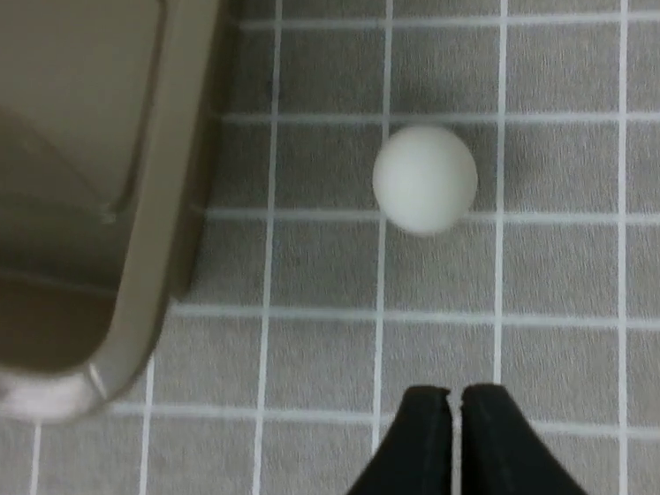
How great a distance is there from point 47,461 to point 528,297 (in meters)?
0.215

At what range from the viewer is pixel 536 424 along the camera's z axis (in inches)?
12.17

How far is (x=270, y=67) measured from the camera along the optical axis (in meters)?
0.350

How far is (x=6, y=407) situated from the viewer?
10.32 inches

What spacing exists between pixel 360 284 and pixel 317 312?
0.071ft

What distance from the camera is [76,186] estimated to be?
35.8cm

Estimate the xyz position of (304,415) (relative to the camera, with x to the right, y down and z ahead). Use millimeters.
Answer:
(-10, 69, 333)

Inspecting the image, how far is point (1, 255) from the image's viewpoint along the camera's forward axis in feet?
1.195

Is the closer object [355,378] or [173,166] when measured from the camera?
[173,166]

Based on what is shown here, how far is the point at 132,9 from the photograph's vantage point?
361mm

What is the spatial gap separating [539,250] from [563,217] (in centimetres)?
1.6

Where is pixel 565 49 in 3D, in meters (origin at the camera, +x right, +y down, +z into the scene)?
(0.096, -0.081, 0.320)

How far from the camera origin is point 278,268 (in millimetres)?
341

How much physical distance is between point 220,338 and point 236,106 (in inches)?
3.92

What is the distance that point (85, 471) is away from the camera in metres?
0.354

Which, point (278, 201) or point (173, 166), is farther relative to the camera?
point (278, 201)

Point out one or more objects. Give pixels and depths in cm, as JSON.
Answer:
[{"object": "box", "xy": [19, 126], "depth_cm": 36.8}]
